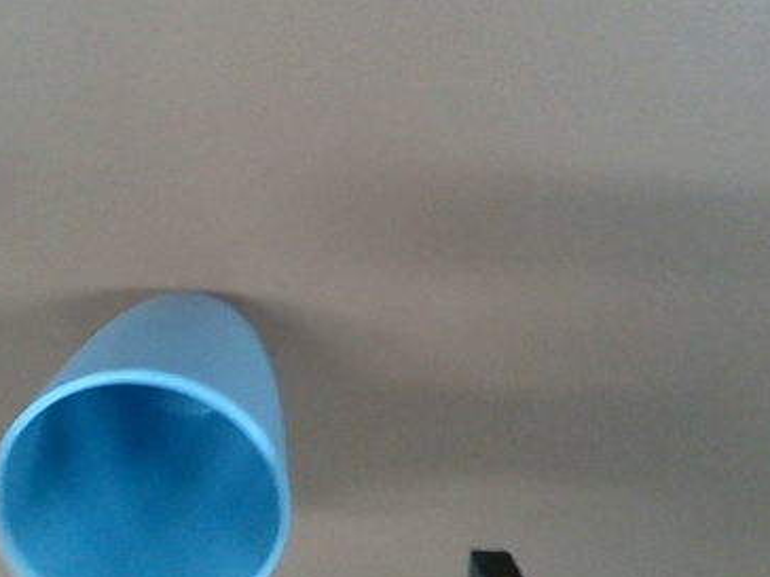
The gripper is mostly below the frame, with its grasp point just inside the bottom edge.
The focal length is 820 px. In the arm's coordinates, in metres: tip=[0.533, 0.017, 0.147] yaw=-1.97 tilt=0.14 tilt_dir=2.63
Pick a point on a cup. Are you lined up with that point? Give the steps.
Cup: pixel (140, 504)
Going straight down, the gripper lands at: (255, 384)
Gap right in the image ≈ -0.038 m
Gap up in the image ≈ -0.041 m
Image right, in the arm's axes = (cos(yaw), sin(yaw)) = (cos(-1.97), sin(-1.97)) = (-0.389, -0.921)
Image up, in the arm's axes = (-sin(yaw), cos(yaw)) = (0.921, -0.389)
Move = gap right * image right + gap up * image up = -0.038 * (-0.389, -0.921) + (-0.041) * (0.921, -0.389) = (-0.023, 0.051) m
New position = tip + move = (0.533, 0.017) + (-0.023, 0.051) = (0.510, 0.068) m
Length of the move = sqrt((-0.023)^2 + 0.051^2) = 0.056 m
Lined up (within 0.02 m)? 0.056 >= 0.02, so no
